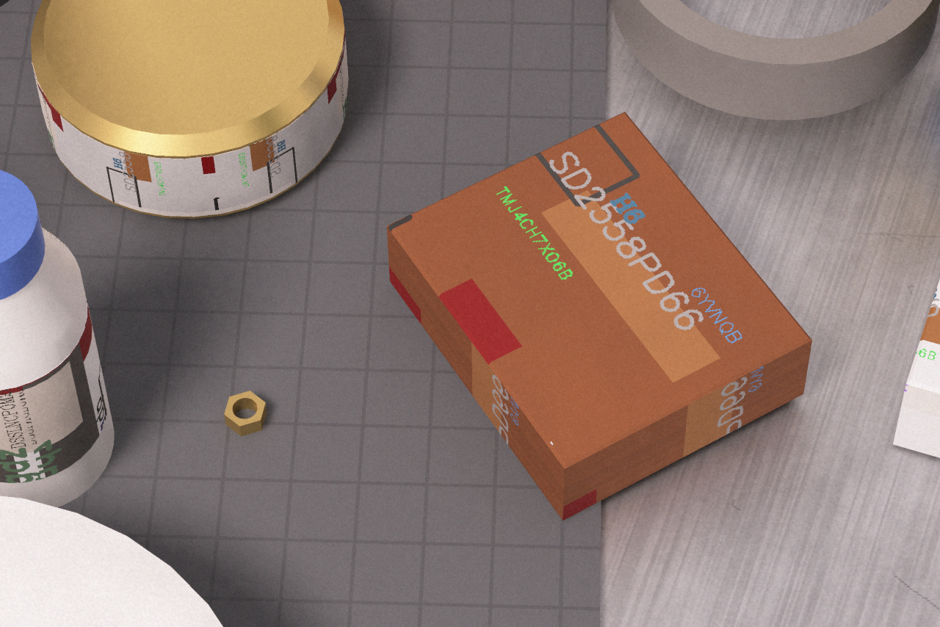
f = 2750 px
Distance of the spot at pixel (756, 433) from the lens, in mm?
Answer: 710
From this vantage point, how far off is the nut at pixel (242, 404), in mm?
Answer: 711
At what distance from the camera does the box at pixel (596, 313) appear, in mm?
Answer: 697
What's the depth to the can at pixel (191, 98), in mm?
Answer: 728
